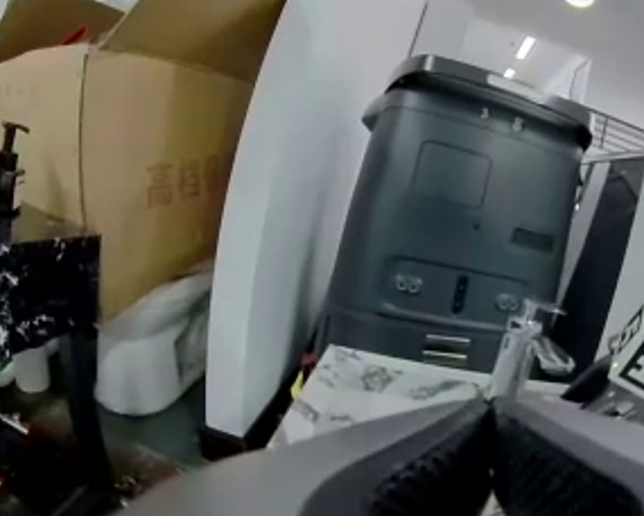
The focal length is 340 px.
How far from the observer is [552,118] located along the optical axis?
1.888 ft

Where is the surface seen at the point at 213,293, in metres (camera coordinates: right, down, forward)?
(-0.227, 0.072, 0.762)

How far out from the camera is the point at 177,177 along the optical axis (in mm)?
740

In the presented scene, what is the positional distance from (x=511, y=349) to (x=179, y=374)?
0.970 metres

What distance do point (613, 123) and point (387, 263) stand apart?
17.741 feet

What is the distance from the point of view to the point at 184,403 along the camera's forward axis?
103.2 centimetres

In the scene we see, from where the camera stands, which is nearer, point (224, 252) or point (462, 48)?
point (224, 252)

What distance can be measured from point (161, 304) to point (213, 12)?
62.8cm

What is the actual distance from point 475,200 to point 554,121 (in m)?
0.258

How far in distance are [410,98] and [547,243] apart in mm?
454

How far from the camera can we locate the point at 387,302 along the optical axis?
72.4cm

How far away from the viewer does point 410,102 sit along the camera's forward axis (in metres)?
0.678

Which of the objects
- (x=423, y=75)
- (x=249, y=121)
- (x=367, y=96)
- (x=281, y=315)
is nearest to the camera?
(x=423, y=75)

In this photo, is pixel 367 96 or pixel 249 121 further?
pixel 367 96

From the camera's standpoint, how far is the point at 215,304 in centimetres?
76.5

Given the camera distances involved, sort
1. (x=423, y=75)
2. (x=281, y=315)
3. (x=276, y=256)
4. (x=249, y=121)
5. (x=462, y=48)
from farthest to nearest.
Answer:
(x=462, y=48) → (x=281, y=315) → (x=276, y=256) → (x=249, y=121) → (x=423, y=75)

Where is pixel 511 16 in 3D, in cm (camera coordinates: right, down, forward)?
(243.6, -361.0, 376.3)

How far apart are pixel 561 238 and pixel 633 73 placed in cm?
520.8

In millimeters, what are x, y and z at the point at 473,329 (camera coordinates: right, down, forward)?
(319, 163, 690)

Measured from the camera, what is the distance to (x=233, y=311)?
0.754m

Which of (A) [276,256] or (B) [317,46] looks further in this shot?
(A) [276,256]

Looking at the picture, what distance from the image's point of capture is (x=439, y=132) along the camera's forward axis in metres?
0.656

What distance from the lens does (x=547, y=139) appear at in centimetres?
60.4
